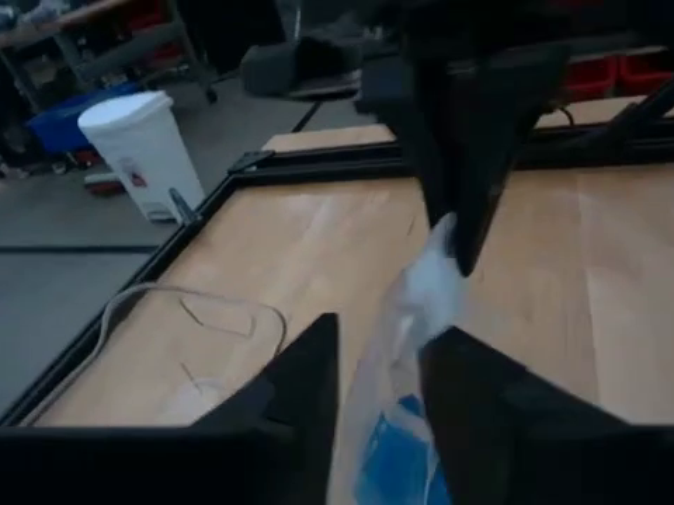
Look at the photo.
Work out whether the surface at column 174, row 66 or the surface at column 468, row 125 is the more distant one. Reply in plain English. Out of the surface at column 174, row 66 and the surface at column 468, row 125, the one further from the camera is the surface at column 174, row 66.
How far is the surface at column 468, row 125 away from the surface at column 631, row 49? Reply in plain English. A straight line from the surface at column 468, row 125 to the surface at column 631, row 49 would be 0.052 metres long.
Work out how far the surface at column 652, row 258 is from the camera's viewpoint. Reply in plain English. The distance from the camera to the surface at column 652, row 258 comes out to 0.390 metres.
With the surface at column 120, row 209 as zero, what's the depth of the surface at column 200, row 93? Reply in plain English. From the camera, the surface at column 200, row 93 is more distant than the surface at column 120, row 209 by 1.603 metres.
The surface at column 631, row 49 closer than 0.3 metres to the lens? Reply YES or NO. YES
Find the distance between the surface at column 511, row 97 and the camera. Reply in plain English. The camera sees the surface at column 511, row 97 at a depth of 0.148 metres.
